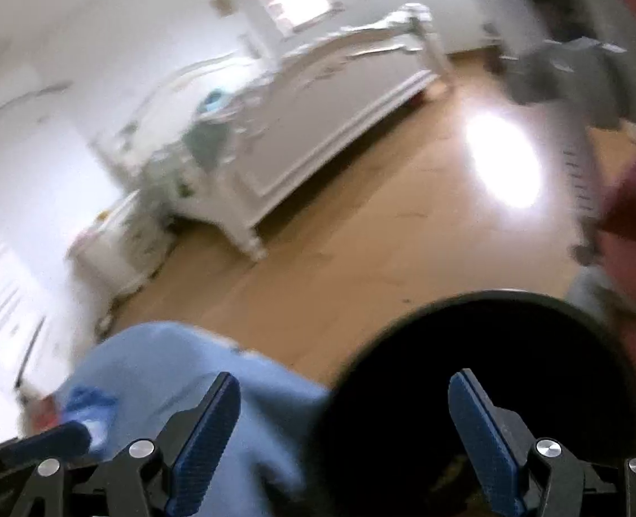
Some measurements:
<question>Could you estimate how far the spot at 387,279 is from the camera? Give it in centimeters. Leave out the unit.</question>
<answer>107.8</answer>
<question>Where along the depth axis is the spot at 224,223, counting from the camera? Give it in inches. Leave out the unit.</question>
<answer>60.0</answer>
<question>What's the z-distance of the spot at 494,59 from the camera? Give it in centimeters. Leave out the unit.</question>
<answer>194.3</answer>
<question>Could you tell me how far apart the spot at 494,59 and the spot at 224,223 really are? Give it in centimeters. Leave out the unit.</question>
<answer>210.9</answer>
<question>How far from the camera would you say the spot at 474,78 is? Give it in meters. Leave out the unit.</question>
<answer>2.128</answer>
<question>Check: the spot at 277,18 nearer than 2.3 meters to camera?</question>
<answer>no</answer>
